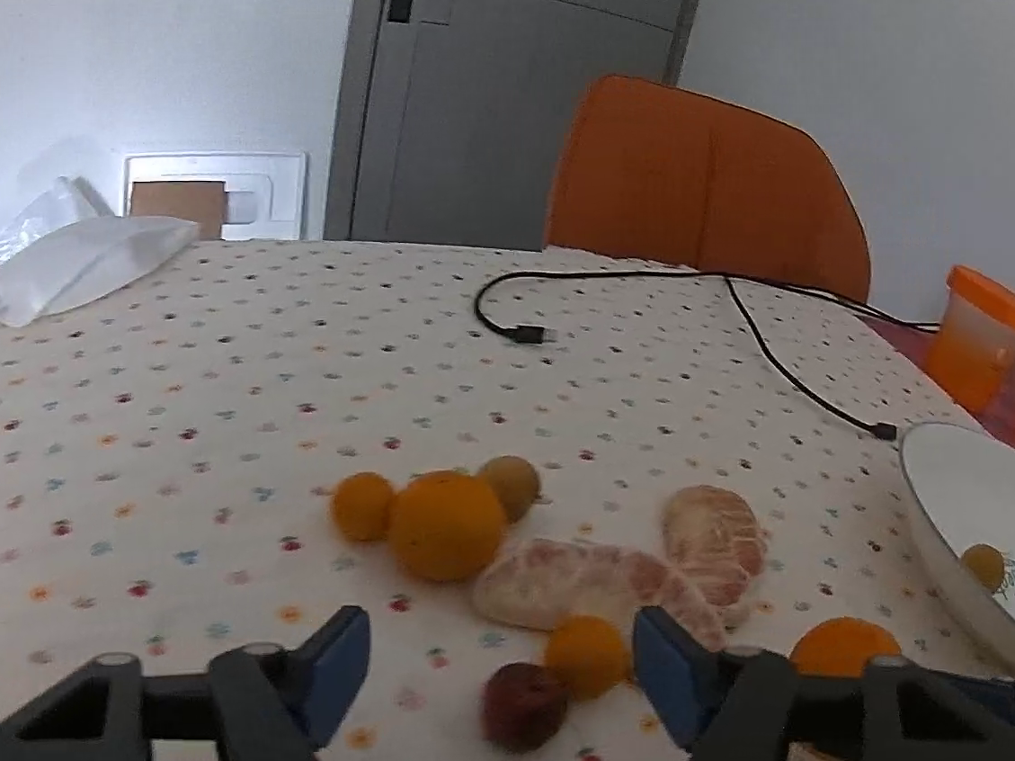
What gripper opening do I need for the dark red fruit at <523, 706>? -> about 1.0 in
closer one? the small orange / the brownish fruit at <511, 487> -> the small orange
What's the as-the-crow-flies distance from the dotted tablecloth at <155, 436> to the brownish fruit at <511, 487>? -> about 6.1 in
